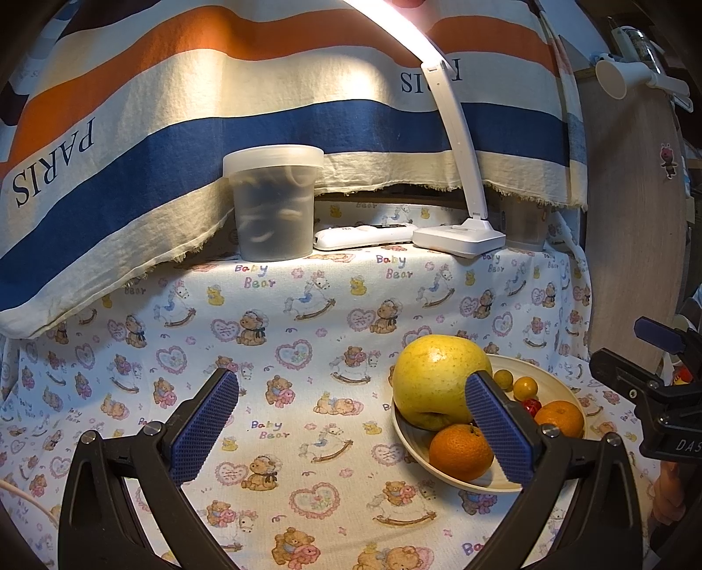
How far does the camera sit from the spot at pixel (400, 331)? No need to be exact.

The z-distance from the camera to the spot at pixel (400, 331) is 277mm.

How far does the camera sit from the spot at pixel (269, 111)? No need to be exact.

The z-distance from the camera to the spot at pixel (269, 111) is 255mm.

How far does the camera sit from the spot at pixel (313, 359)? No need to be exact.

The z-distance from the camera to the spot at pixel (313, 359) is 262mm.

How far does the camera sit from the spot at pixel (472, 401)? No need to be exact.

The z-distance from the camera to the spot at pixel (472, 401) is 94mm.

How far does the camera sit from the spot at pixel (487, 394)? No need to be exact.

The z-distance from the camera to the spot at pixel (487, 394) is 83mm.

